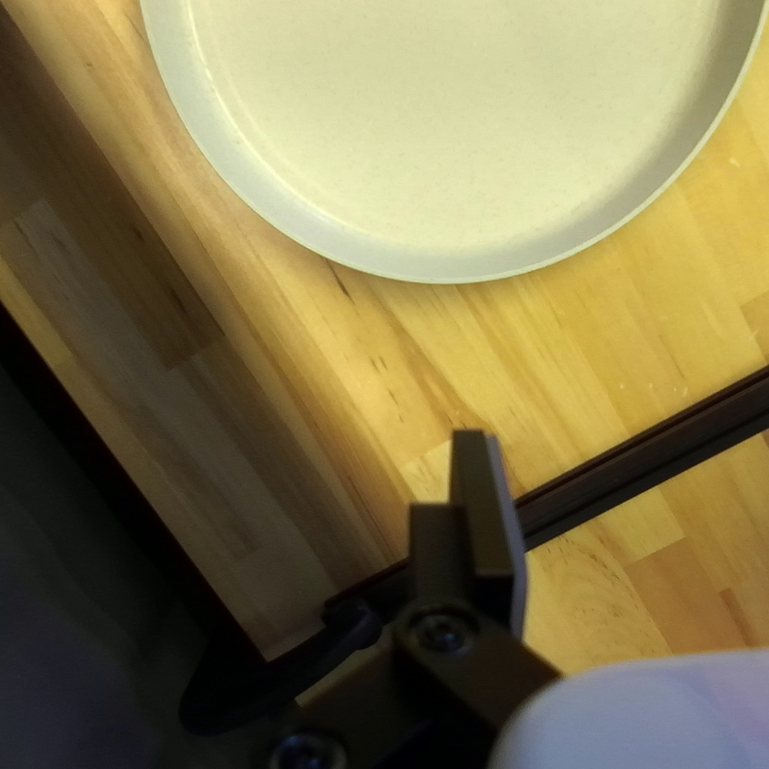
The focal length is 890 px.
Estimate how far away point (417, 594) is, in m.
0.114
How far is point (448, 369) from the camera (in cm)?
42.1
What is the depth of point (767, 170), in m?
0.383
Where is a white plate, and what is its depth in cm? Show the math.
Position in the image: (445, 136)
Endpoints: (196, 141), (704, 141)
Size in the image = 704 - 196 = 508 px
Real size ≈ 21.3 cm
Distance from the camera = focal length × real size / size in the image = 890 × 21.3 / 508 = 37.3 cm
